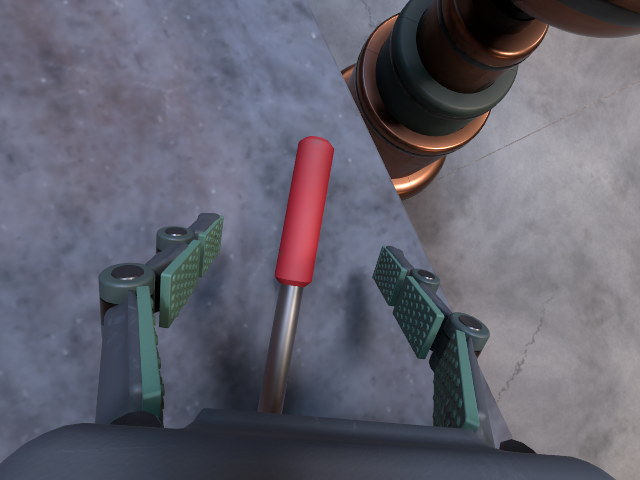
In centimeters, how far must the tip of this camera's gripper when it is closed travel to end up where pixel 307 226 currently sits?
3.9

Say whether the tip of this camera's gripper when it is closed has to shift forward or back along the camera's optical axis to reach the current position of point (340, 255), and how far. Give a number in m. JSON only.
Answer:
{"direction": "forward", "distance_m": 0.083}

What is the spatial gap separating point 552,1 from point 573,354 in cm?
155.7

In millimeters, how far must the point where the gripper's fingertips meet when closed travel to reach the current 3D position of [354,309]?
105

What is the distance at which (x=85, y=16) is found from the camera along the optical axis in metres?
0.227

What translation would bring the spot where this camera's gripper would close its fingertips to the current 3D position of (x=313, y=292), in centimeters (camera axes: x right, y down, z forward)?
(0.4, 3.5, 7.8)

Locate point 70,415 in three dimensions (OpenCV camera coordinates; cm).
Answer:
(-18.5, 13.0, 21.4)

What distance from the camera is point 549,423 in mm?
1280

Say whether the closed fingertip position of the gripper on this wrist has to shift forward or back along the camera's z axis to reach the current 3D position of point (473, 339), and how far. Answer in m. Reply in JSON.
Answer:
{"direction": "back", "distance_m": 0.059}

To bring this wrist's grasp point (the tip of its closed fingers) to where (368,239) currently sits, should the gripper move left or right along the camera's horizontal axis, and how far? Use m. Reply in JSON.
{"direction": "right", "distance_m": 0.053}

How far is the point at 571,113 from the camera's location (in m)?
1.372

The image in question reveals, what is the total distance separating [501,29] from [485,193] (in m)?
0.905

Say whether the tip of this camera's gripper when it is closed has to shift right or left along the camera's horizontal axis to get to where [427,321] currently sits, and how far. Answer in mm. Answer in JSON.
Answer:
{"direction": "right", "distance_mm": 57}

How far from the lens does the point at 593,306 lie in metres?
1.346

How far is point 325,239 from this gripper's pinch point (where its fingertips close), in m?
0.084

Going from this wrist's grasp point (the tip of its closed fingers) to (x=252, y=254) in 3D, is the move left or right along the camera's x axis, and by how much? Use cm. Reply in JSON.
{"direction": "left", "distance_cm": 4.7}

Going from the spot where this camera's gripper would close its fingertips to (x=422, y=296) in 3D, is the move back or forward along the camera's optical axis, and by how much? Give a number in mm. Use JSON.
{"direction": "back", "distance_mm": 38}

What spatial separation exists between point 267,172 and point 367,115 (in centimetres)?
56.8

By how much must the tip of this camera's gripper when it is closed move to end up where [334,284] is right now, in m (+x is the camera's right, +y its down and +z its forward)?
(0.022, 0.028, 0.081)

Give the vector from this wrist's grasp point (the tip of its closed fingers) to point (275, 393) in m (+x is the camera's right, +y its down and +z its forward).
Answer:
(-0.021, 0.096, 0.030)
